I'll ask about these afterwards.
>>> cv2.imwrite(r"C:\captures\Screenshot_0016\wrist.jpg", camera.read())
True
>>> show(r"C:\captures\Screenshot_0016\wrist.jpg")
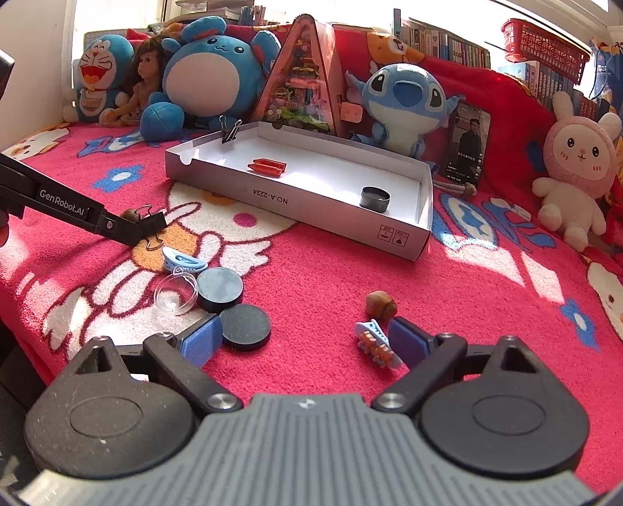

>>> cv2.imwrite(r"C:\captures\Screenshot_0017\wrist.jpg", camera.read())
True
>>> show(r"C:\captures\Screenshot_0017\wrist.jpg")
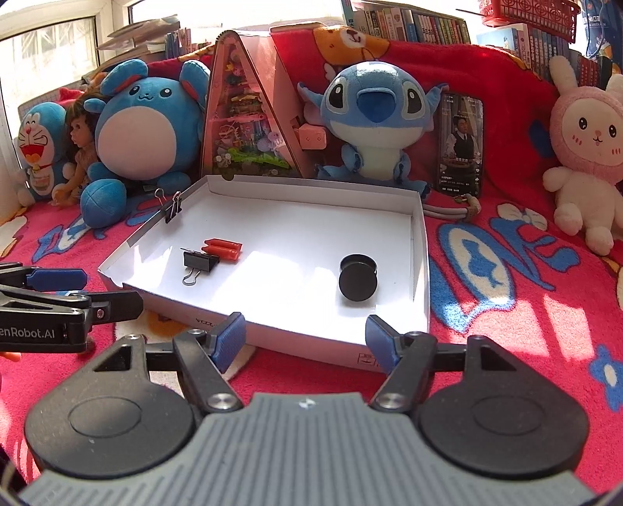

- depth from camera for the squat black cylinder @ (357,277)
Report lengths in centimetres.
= 24.1
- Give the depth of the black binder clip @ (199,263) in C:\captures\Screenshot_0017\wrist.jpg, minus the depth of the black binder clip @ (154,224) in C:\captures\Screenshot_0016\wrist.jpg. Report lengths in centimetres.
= 5.3
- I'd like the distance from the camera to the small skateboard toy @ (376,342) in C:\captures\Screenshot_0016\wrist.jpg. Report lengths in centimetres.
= 16.2
